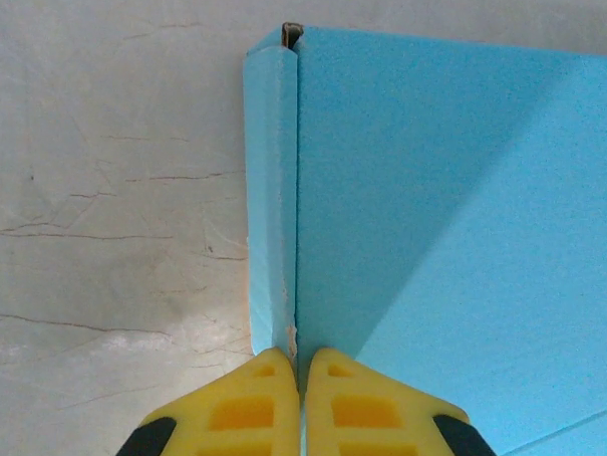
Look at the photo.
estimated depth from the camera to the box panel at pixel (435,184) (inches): 3.9
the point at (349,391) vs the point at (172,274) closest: point at (349,391)
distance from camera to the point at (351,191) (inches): 3.5
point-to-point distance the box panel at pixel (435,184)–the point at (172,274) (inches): 2.8
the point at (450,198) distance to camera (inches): 4.0
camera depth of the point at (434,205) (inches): 4.0
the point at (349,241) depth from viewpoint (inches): 3.6
